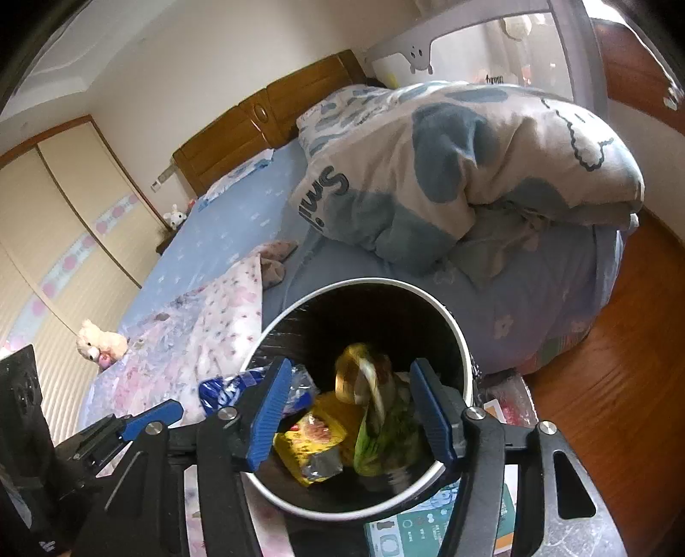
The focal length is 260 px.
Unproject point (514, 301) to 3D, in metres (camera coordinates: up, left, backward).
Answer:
(-0.012, -0.262, -0.356)

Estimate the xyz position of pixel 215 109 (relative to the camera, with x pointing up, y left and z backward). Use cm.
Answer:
(156.7, 112.0, -161.8)

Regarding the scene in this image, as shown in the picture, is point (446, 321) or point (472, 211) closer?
point (446, 321)

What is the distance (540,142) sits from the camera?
0.660ft

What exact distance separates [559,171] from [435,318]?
24.0 cm

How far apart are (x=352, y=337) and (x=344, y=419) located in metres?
0.088

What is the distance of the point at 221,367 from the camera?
28.0 centimetres

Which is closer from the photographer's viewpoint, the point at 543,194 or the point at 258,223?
the point at 543,194

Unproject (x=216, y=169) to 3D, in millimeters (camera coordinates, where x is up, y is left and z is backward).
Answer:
(1092, 1150, -1912)

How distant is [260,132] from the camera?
1787mm

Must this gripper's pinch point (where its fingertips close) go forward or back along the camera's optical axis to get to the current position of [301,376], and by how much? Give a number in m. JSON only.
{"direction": "forward", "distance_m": 0.091}

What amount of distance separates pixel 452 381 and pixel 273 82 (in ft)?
7.587

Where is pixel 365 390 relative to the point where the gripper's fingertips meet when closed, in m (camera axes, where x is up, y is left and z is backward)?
(-0.041, -0.013, -0.074)

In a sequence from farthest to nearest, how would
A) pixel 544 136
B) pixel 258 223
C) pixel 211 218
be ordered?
pixel 211 218 → pixel 258 223 → pixel 544 136

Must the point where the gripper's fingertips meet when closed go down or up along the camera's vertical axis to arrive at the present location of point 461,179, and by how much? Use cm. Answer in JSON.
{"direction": "up", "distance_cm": 16.2}

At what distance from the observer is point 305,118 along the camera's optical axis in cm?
158.9

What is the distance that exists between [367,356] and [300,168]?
110.6 centimetres

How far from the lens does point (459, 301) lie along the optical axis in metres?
0.361

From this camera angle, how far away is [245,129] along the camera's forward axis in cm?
174.8

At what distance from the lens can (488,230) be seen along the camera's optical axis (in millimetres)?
314

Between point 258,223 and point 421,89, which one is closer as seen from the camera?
point 421,89

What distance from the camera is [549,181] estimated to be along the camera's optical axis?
0.221m

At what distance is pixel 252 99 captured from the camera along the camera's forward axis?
159.7cm

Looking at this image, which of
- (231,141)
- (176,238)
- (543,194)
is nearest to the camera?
(543,194)

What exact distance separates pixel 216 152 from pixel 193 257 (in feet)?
4.750

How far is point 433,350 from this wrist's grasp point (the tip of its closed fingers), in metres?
0.113

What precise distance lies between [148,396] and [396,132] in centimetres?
54.3
